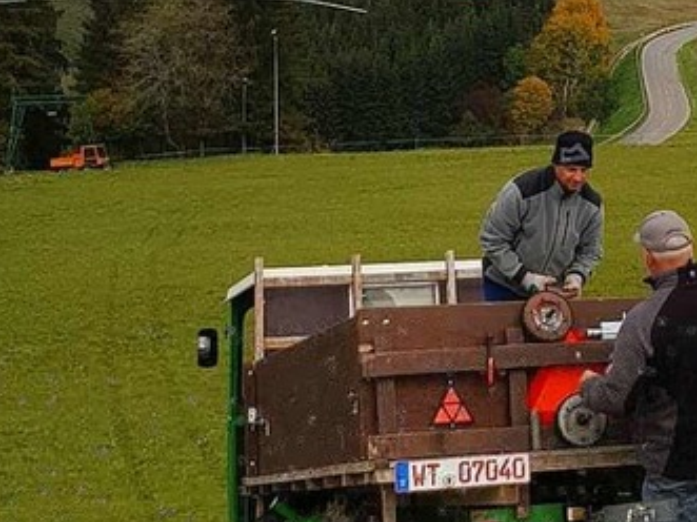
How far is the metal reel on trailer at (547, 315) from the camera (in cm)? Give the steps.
Opposite edges: (550, 289), (550, 342)
Physical size ≈ 26.4 cm
Apparent size = 342 - 289 = 53 px
Focal length ≈ 1710 px
Depth = focal length × physical size / apparent size = 1710 × 26.4 / 53 = 851.8 cm
